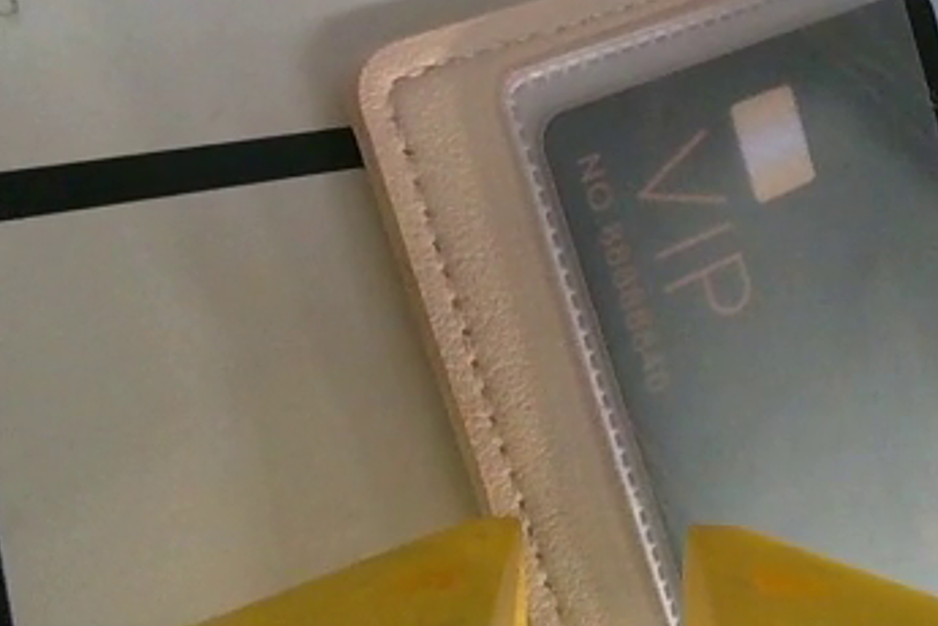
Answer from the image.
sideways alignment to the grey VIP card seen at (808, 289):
Right: 0.024 m.
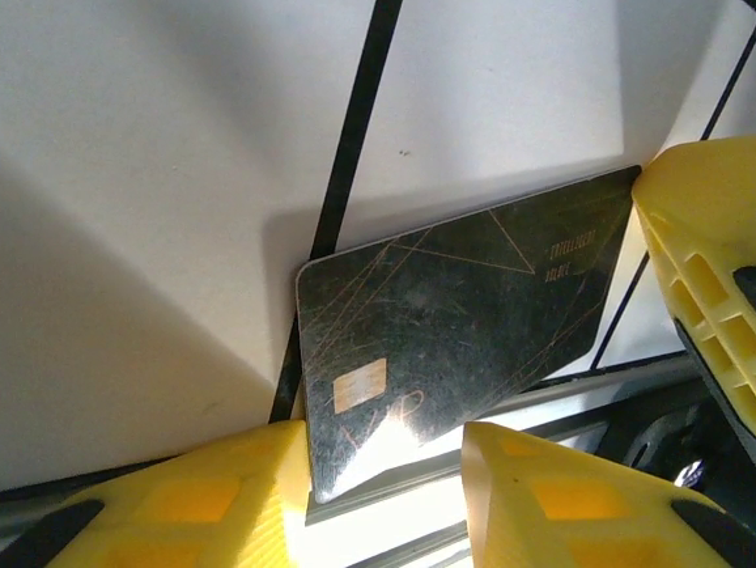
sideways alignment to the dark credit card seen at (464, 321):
Right: 0.016 m.
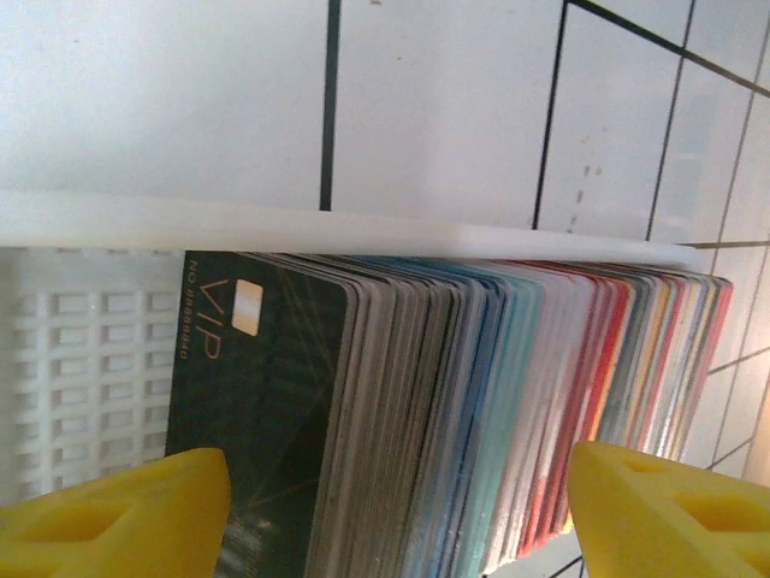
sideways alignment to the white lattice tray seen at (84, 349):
Left: 0.073 m.
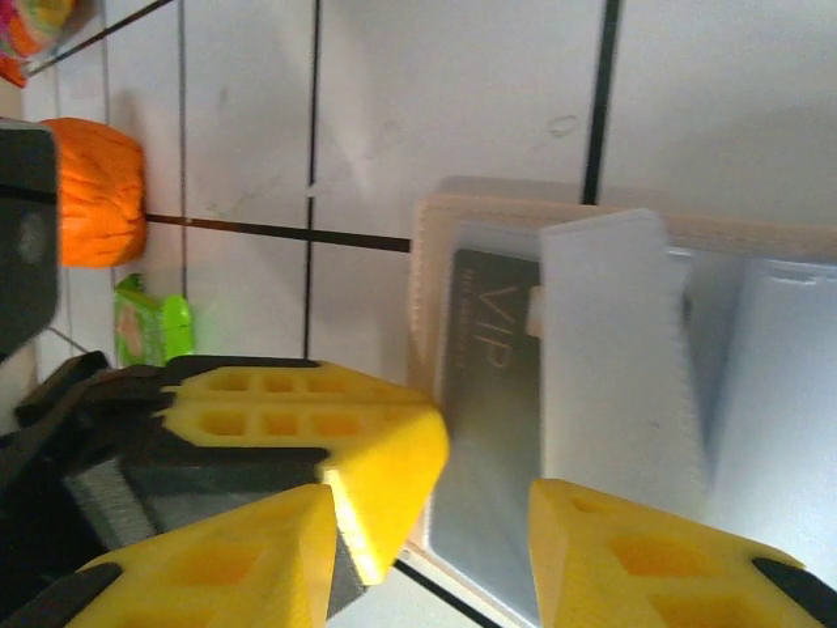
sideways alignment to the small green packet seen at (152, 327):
Left: 0.128 m.
